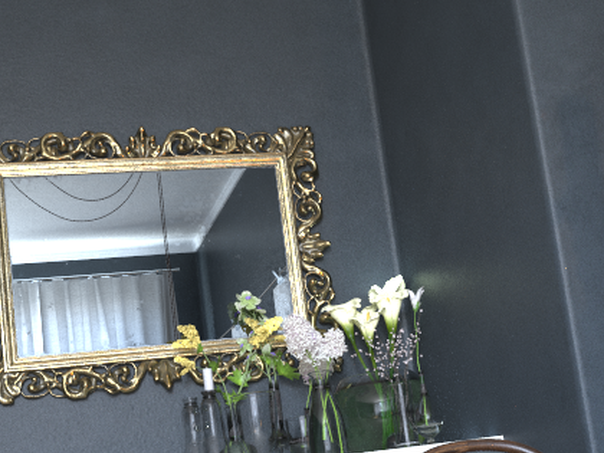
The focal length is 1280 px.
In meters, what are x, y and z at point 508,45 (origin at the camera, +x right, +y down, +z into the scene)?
(0.50, -0.44, 3.06)

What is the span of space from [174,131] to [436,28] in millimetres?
862

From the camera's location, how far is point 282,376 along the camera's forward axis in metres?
3.77

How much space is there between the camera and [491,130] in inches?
126

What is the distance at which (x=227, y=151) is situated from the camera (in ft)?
12.7

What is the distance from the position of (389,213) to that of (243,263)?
1.64 feet

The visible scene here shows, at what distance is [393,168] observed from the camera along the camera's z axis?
395cm

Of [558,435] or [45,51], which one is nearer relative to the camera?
[558,435]

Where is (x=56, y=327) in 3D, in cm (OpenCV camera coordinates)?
(-68, 28, 365)

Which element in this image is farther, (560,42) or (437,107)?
(437,107)

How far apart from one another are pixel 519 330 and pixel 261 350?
94 centimetres

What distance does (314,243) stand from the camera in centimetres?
386

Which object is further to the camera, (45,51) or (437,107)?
(45,51)

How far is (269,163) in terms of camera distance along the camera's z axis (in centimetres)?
391

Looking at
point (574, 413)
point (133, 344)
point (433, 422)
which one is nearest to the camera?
point (574, 413)

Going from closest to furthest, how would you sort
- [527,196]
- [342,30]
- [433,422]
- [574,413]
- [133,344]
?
[574,413], [527,196], [433,422], [133,344], [342,30]

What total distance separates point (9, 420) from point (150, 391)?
1.27ft

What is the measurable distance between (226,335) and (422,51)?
39.3 inches

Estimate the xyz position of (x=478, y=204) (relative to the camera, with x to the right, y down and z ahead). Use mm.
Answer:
(459, -57, 3302)

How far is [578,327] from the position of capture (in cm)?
282

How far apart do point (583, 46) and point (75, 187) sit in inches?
60.9

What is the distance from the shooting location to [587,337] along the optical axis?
2821 mm

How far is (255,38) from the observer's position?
4.04 metres
